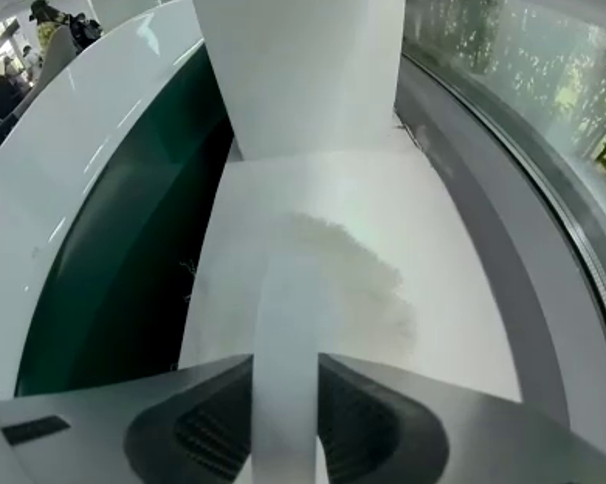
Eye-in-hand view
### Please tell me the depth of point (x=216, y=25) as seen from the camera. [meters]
roughly 0.161 meters

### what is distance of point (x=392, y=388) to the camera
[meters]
roughly 0.068 meters

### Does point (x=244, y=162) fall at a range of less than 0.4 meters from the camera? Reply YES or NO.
YES

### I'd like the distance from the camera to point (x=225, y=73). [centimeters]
roughly 20.1 centimeters

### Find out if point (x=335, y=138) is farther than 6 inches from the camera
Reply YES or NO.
YES

